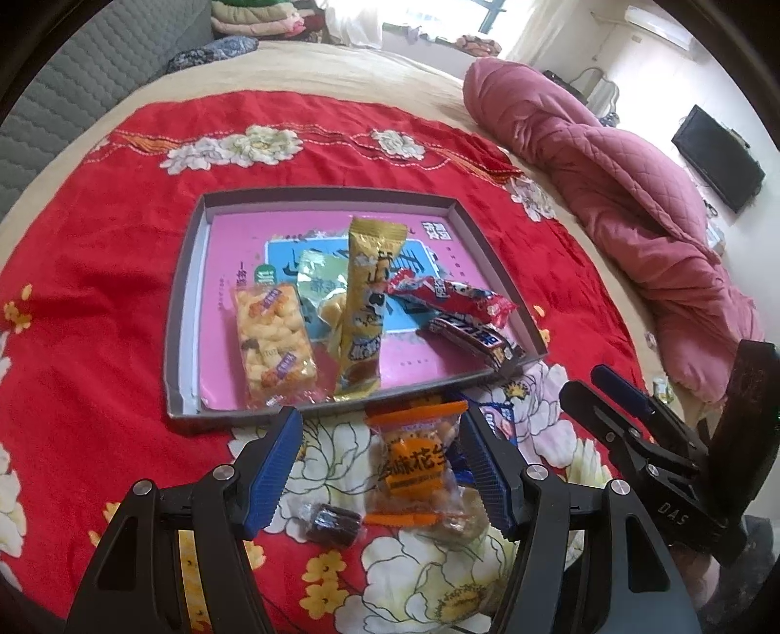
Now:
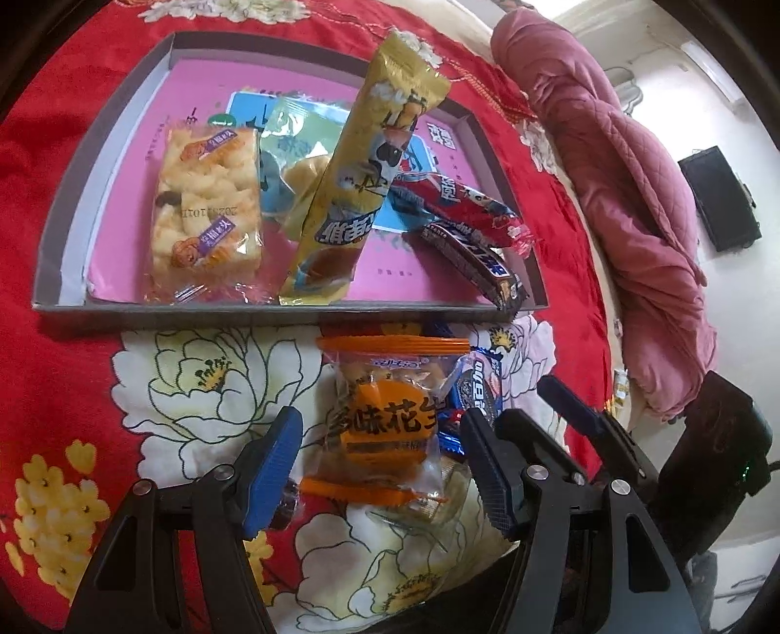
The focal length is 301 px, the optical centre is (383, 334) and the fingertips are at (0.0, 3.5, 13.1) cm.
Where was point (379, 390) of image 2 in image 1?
[406, 445]
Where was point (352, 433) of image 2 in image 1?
[392, 476]
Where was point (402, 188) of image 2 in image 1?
[409, 295]
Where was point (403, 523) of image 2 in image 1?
[443, 540]
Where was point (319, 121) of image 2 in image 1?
[335, 261]
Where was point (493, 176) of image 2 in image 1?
[485, 254]
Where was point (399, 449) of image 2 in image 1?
[423, 481]
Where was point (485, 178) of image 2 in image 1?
[480, 258]
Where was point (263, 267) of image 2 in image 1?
[319, 379]
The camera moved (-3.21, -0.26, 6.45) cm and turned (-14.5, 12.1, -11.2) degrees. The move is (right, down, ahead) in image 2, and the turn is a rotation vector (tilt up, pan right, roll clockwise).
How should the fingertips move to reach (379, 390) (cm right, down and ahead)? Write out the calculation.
Match in image 1: (406, 445)
Lens distortion: small
Corrected for the turn = (406, 445) rotated by (14.5, -12.1, 11.2) degrees = (329, 361)
Disparity in x = 329 - 379 = -50 px
Pixels from centre = 329 - 383 = -54 px
Depth = (focal length * move right - pixels from centre * move ahead) / disparity = (301 * (-3.21) - (-54) * 6.45) / (-50) = (-966.21 - (-348.3)) / (-50) = -617.91 / (-50) = 12.4 cm
Right of the camera = (x - centre x) * depth / focal length = (379 - 383) * 12.4 / 301 = -0.2 cm
Down from the camera = (y - centre y) * depth / focal length = (390 - 334) * 12.4 / 301 = 2.3 cm
Offset = (right, down, depth) - fingertips = (-0.2, 2.3, 12.4) - (0.0, 3.5, 13.1) = (-0.2, -1.2, -0.7) cm
Would the fingertips close on that exact spot? maybe
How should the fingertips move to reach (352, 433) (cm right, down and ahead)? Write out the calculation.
Match in image 1: (392, 476)
Lens distortion: too large to triangulate
Depth by eye ≈ 12.0 cm
Right of the camera ≈ -1.3 cm
Down from the camera ≈ 4.1 cm
Offset = (right, down, depth) - fingertips = (-1.3, 4.1, 12.0) - (0.0, 3.5, 13.1) = (-1.3, 0.6, -1.1) cm
Would the fingertips close on that exact spot? yes
